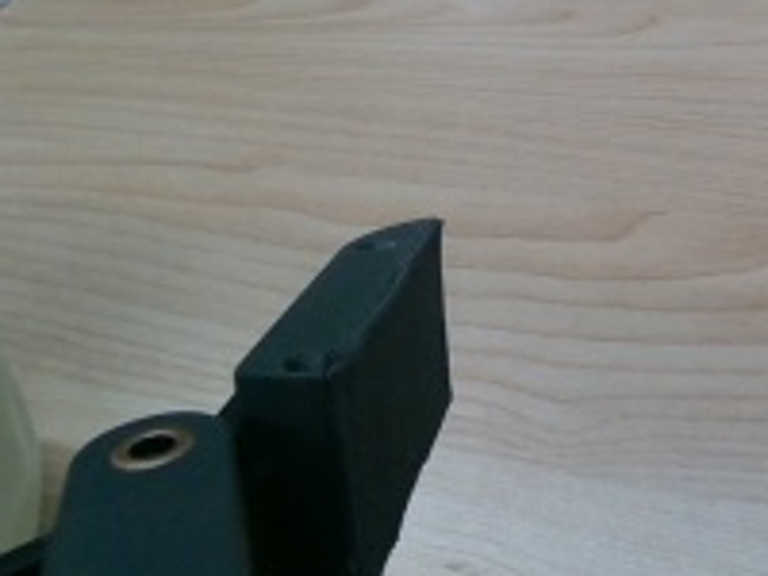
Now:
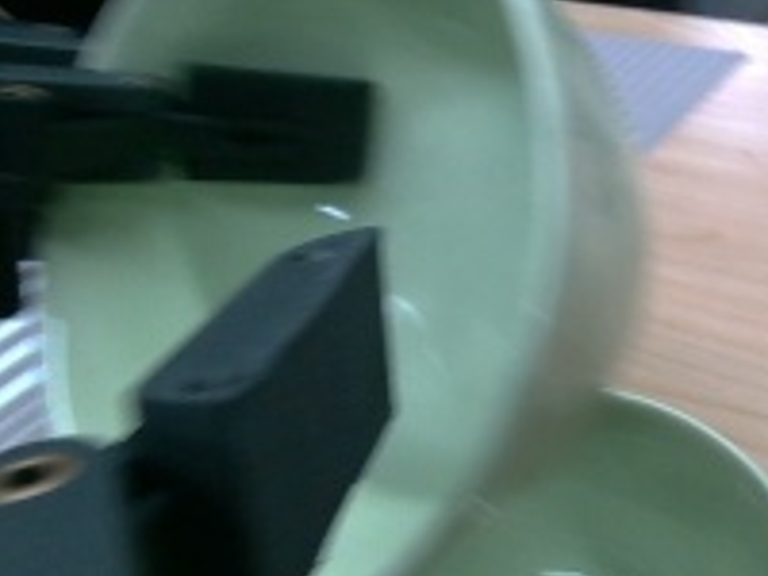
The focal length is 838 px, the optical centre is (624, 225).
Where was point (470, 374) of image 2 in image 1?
out of view
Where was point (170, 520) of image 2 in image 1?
on the gripper
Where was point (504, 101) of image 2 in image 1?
out of view
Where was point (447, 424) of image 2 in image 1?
out of view
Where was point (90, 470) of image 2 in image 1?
on the gripper
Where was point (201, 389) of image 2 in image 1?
on the gripper
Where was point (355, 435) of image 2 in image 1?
on the gripper
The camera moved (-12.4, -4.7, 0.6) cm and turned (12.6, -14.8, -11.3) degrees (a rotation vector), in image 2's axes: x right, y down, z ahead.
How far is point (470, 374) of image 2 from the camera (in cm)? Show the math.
In image 1: out of view, so can't triangulate
Depth ≈ 17.6 cm
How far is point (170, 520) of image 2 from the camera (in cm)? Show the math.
In image 1: it moves with the camera, so can't triangulate
Depth ≈ 6.4 cm
